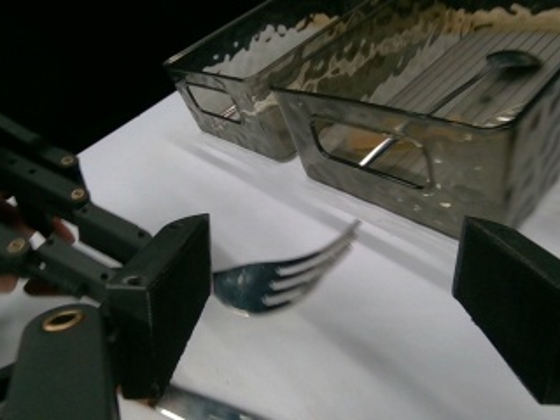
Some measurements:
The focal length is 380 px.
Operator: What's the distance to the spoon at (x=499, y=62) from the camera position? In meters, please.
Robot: About 0.282 meters.
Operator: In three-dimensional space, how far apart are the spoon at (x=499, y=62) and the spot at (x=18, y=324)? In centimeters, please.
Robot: Straight line: 41.5 centimeters.
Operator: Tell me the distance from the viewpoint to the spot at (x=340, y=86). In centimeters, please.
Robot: Looks like 30.3 centimeters.
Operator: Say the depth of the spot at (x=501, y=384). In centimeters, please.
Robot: The camera is 14.8 centimeters from the spot at (x=501, y=384).
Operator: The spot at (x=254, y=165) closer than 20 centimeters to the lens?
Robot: no
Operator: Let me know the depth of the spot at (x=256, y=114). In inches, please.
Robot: Its depth is about 11.5 inches.
